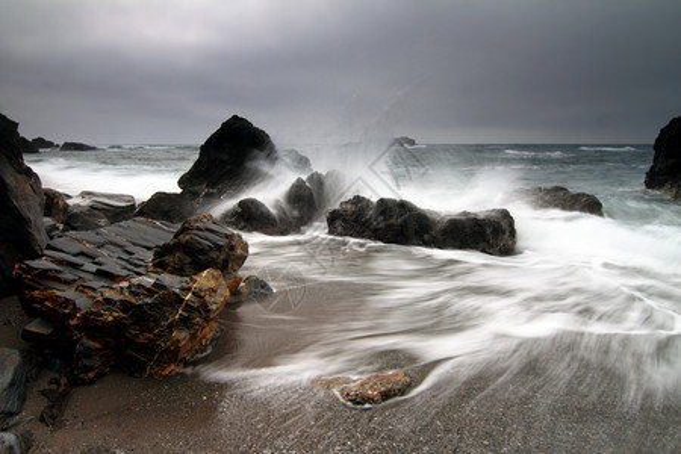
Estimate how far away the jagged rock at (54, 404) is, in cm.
236.1
